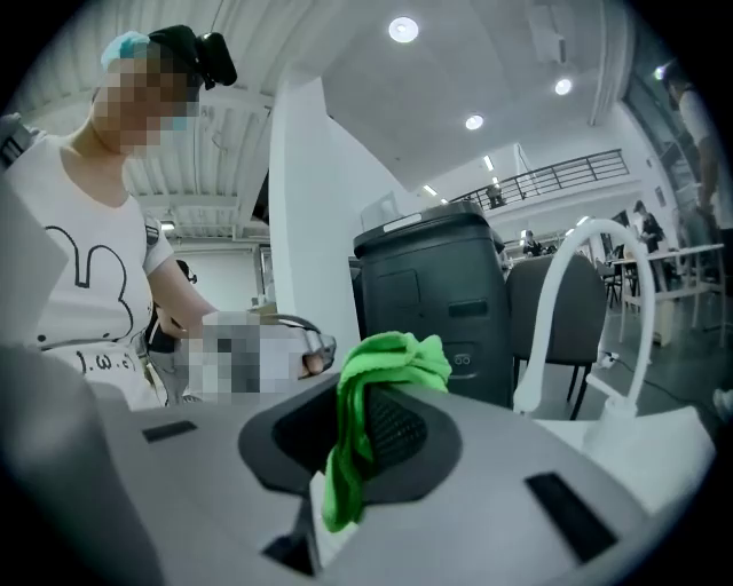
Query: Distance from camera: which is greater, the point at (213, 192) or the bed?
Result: Bed not visible.
